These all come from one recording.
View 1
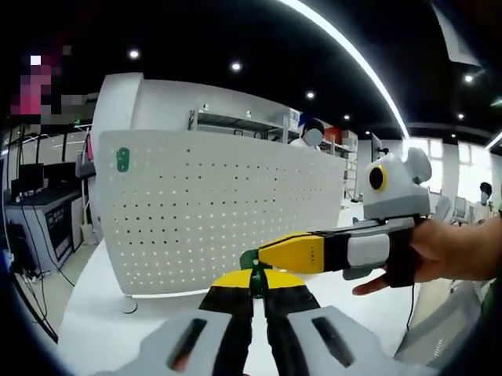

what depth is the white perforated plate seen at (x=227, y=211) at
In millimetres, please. The depth is 349 mm.
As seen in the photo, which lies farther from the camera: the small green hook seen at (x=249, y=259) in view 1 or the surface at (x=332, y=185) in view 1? The surface at (x=332, y=185) in view 1 is further away.
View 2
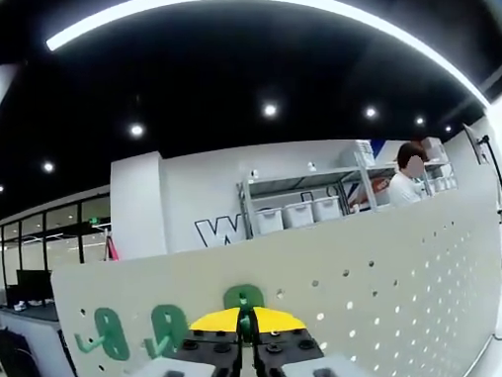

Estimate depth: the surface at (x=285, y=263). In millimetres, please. Roughly 130 mm from the viewpoint.
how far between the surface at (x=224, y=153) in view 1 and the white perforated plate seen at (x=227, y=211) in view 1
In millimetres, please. I get 122 mm.
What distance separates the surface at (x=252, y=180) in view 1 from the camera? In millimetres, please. About 367 mm from the camera.
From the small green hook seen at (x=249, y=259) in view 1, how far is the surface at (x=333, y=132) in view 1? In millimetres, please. ~5074 mm
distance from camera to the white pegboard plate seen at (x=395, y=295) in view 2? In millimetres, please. 129 mm or so.
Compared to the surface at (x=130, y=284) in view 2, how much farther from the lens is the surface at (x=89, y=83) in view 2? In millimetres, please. Something like 1497 mm.
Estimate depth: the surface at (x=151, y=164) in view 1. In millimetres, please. Looks like 258 mm.
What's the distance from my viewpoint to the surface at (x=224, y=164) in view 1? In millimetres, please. Roughly 329 mm.
